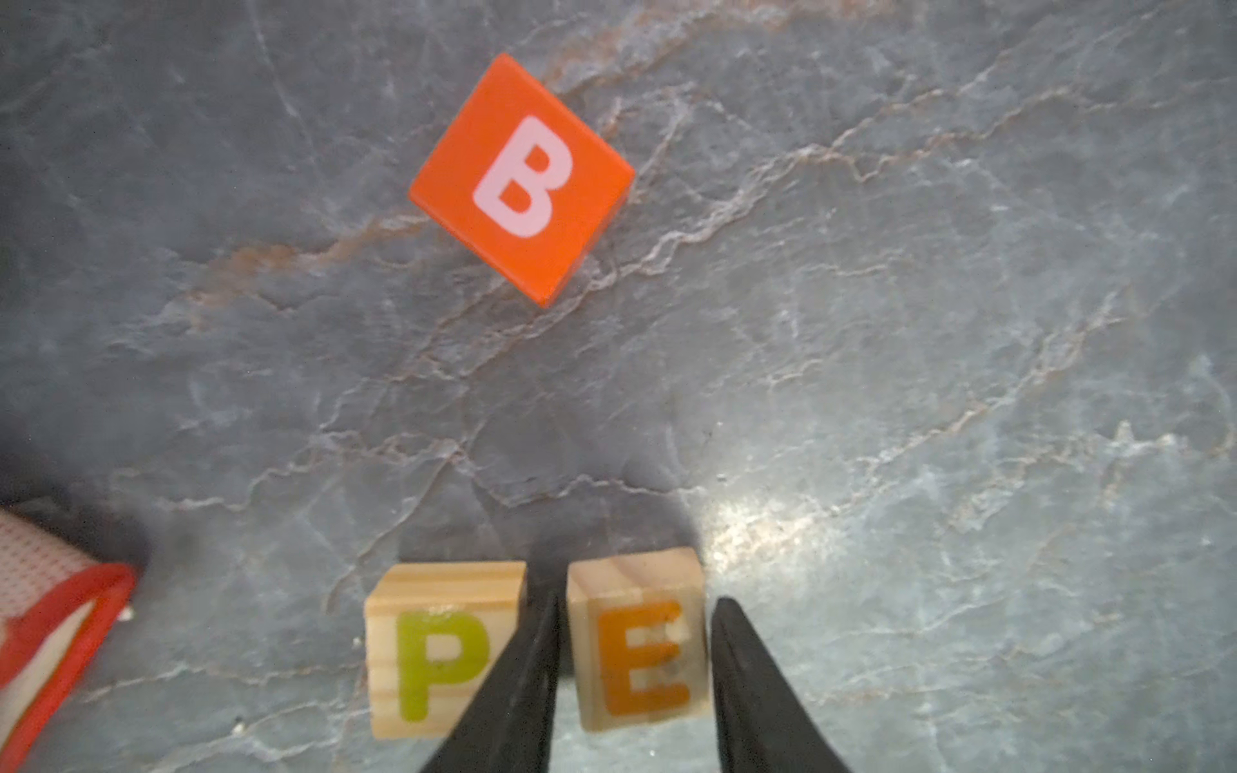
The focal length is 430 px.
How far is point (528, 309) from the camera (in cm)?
9.3
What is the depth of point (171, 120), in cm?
8.3
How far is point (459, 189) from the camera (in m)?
0.076
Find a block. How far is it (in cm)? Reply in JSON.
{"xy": [522, 183], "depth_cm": 7.7}
